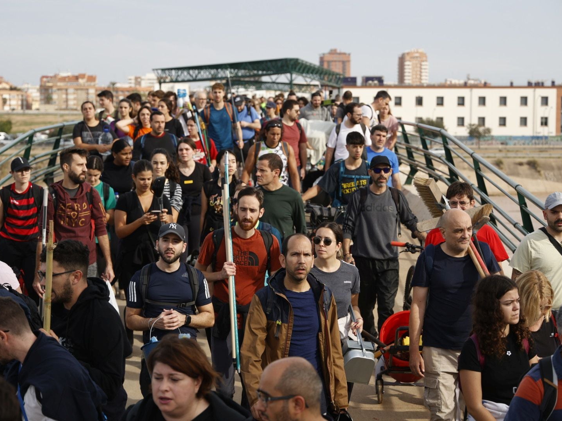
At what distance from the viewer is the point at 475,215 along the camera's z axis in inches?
208

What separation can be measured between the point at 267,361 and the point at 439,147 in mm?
73118

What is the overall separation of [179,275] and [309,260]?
1.06 m

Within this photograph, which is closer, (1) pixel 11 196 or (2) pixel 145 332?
(2) pixel 145 332

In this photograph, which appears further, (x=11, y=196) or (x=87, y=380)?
(x=11, y=196)

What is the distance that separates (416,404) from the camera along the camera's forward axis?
19.5ft

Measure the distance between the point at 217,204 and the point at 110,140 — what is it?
3.62 metres

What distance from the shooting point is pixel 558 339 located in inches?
182

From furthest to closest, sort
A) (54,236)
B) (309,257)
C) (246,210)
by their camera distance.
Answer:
(54,236), (246,210), (309,257)

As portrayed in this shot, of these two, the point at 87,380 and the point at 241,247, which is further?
the point at 241,247

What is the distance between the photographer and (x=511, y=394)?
12.8 ft

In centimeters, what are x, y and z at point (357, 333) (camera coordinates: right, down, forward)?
(56, 90, 519)

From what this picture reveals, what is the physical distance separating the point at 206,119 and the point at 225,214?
18.9 ft

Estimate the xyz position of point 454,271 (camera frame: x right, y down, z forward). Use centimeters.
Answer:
(116, 41, 476)

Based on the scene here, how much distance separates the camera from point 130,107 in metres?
10.9

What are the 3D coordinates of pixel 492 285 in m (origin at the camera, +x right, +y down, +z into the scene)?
(1.17, 0.41, 3.93)

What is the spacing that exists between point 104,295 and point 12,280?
1.22 meters

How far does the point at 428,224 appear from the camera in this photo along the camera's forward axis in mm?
5520

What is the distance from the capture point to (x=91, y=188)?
683cm

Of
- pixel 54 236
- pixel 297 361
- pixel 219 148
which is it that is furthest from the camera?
pixel 219 148

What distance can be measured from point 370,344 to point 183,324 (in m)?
1.34

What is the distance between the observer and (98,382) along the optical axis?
371cm

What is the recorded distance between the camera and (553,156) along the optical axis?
60228 mm
